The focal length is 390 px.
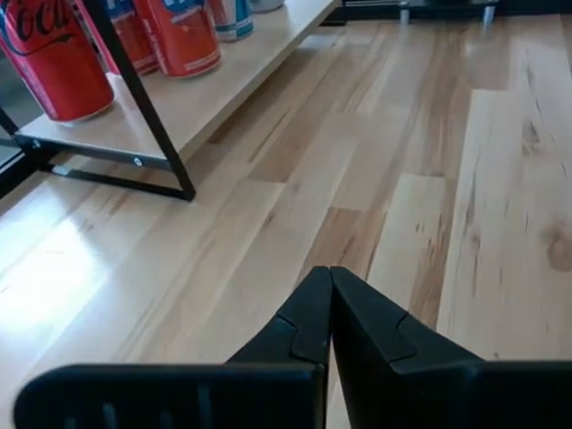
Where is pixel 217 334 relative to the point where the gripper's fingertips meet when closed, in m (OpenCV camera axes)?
(-0.054, 0.052, 0.124)

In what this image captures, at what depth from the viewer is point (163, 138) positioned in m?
0.286

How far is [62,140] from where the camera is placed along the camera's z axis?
0.349m

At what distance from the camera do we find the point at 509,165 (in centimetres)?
29.6

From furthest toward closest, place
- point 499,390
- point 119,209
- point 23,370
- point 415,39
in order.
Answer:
point 415,39, point 119,209, point 23,370, point 499,390

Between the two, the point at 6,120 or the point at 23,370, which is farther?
the point at 6,120

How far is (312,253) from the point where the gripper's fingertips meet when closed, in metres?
0.157

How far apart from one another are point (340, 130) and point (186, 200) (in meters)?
0.159

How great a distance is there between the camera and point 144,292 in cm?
26.7

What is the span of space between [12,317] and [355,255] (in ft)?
0.793

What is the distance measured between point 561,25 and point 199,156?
0.458 metres

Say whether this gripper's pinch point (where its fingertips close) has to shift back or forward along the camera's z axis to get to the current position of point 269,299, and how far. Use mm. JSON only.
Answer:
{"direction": "forward", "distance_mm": 135}

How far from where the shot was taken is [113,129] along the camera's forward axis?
34.9 cm

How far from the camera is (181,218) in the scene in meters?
0.316

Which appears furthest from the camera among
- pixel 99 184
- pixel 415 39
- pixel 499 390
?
pixel 415 39

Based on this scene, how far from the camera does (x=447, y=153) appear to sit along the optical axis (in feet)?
1.050

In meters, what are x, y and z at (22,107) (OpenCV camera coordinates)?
(-0.265, -0.107, 0.392)

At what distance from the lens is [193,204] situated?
1.070 ft

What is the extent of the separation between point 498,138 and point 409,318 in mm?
306

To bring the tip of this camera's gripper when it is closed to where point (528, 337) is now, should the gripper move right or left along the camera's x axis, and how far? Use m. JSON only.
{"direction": "right", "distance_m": 0.115}

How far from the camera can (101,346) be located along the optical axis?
0.240 m

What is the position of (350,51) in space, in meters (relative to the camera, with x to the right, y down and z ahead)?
(0.085, -0.211, 0.500)

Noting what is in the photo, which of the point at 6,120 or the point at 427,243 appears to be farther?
the point at 6,120

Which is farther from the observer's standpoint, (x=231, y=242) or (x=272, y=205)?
(x=272, y=205)

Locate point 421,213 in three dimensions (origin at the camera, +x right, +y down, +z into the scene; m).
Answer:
(0.097, 0.000, 0.275)

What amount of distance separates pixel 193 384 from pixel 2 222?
1.326ft

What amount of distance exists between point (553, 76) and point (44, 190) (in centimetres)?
51.8
